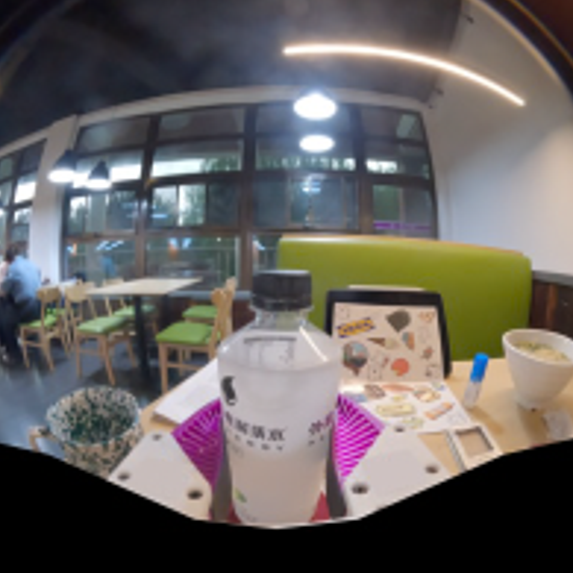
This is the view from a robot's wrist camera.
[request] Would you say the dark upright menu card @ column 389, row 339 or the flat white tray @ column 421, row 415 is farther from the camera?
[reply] dark upright menu card
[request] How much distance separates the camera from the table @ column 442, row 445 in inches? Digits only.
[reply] 8.2
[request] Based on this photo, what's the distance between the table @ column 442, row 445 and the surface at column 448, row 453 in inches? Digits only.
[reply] 0.7
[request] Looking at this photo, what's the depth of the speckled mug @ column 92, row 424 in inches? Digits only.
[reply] 6.1
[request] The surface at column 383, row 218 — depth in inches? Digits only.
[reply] 111.4
